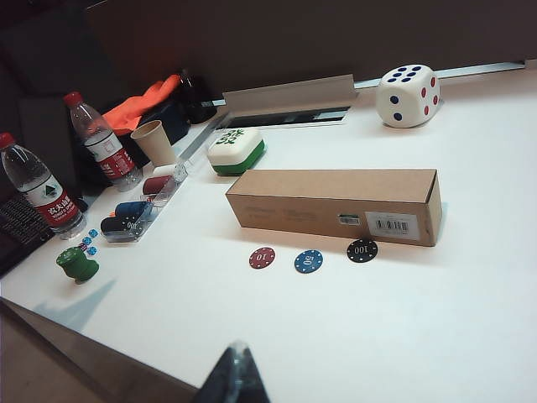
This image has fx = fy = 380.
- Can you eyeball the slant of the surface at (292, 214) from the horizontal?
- 88 deg.
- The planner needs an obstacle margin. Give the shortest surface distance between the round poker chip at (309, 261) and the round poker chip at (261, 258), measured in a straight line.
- 1.4 in.
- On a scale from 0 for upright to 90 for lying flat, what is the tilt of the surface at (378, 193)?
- 90 deg.
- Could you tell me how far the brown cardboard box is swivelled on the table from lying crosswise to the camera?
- 29 deg.
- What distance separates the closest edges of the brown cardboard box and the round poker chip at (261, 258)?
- 1.3 in.
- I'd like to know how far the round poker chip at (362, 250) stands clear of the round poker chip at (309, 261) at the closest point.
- 1.3 in.
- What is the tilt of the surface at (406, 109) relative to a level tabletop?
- 89 deg.
